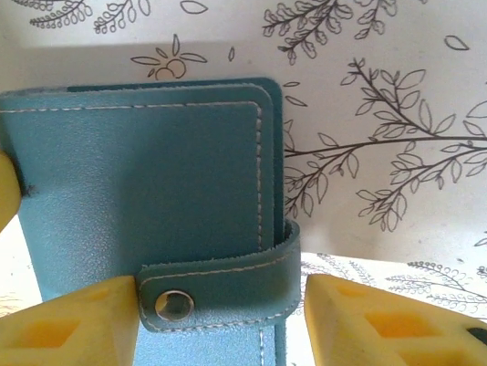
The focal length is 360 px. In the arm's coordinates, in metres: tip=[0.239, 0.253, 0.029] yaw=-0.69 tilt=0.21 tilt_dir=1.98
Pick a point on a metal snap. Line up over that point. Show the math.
Metal snap: pixel (173, 306)
Spot straight below the gripper: (223, 291)
Error right in the image ≈ -0.011 m
Error up in the image ≈ 0.001 m
Image right, in the arm's axes = (cos(yaw), sin(yaw)) = (cos(-0.69), sin(-0.69)) = (0.771, -0.637)
Image up, in the arm's axes = (-sin(yaw), cos(yaw)) = (0.637, 0.771)
Move = error right × image right + error up × image up = -0.011 × (0.771, -0.637) + 0.001 × (0.637, 0.771) = (-0.008, 0.008) m
Goal = tip + move = (0.239, 0.253) + (-0.008, 0.008) = (0.231, 0.261) m
Length of the move = √((-0.008)² + 0.008²) = 0.011 m
Already lined up (within 0.02 m)? 0.011 < 0.02, so yes
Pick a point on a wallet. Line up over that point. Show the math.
Wallet: pixel (143, 183)
Spot straight below the gripper: (223, 291)
Error right in the image ≈ -0.020 m
Error up in the image ≈ 0.030 m
Image right, in the arm's axes = (cos(yaw), sin(yaw)) = (cos(-0.69), sin(-0.69)) = (0.771, -0.637)
Image up, in the arm's axes = (-sin(yaw), cos(yaw)) = (0.637, 0.771)
Move = error right × image right + error up × image up = -0.020 × (0.771, -0.637) + 0.030 × (0.637, 0.771) = (0.004, 0.036) m
Goal = tip + move = (0.239, 0.253) + (0.004, 0.036) = (0.243, 0.289) m
Length of the move = √(0.004² + 0.036²) = 0.036 m
Already lined up (within 0.02 m)? 0.036 ≥ 0.02, so no
